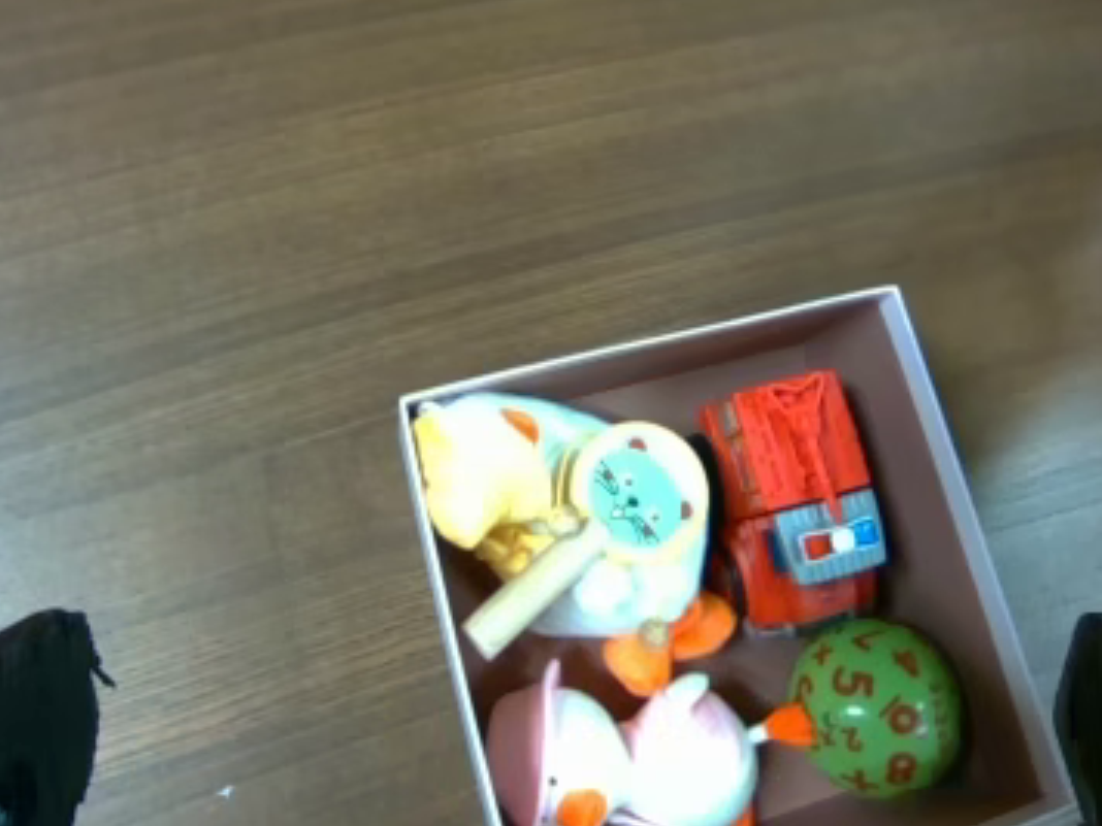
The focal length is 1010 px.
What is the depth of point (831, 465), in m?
0.377
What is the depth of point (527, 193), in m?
0.461
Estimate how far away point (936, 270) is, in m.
0.487
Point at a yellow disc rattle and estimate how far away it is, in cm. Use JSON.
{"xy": [633, 496], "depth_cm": 35.1}
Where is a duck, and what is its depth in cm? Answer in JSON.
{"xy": [654, 774], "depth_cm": 35.7}
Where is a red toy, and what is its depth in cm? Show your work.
Location: (806, 527)
Opposite edges: (760, 389), (823, 618)
Size in pixels = √((823 - 760)² + (618 - 389)²) = 238 px
Real size ≈ 9.3 cm
Distance from the camera = focal length × real size / size in pixels = 1010 × 9.3 / 238 = 39.5 cm
